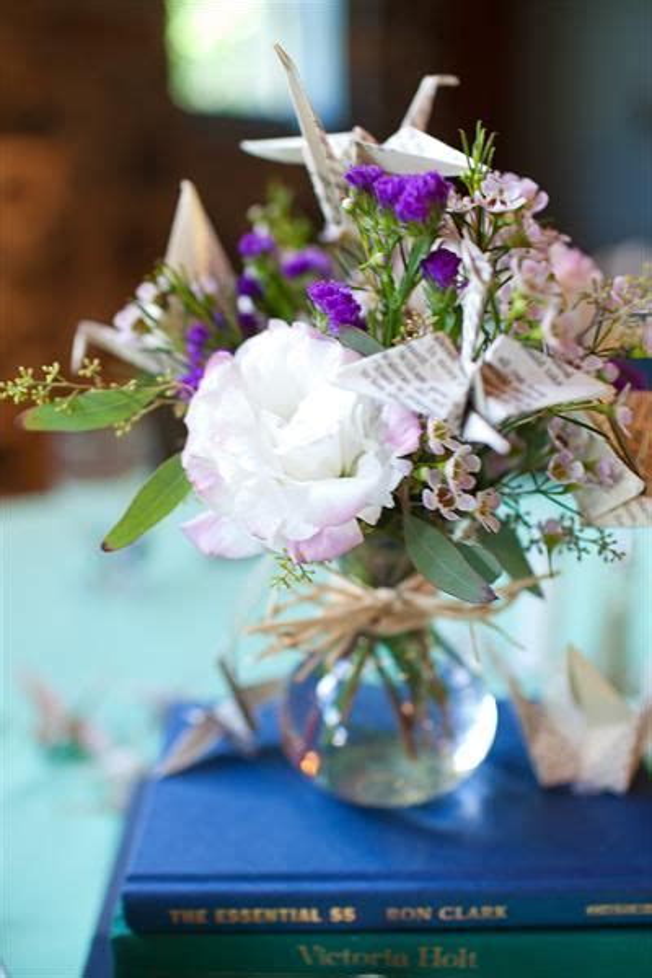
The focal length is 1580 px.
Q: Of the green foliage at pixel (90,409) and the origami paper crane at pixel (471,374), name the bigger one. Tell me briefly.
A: The origami paper crane is the larger one.
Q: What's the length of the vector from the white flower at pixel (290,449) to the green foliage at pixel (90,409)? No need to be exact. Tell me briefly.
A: Just about 10 cm.
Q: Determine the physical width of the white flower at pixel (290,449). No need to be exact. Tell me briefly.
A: About 8 cm.
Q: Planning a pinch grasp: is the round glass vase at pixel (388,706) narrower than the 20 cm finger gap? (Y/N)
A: Y.
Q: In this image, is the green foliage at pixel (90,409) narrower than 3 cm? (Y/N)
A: Y.
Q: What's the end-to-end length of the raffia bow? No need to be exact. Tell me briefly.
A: Probably 12 cm.
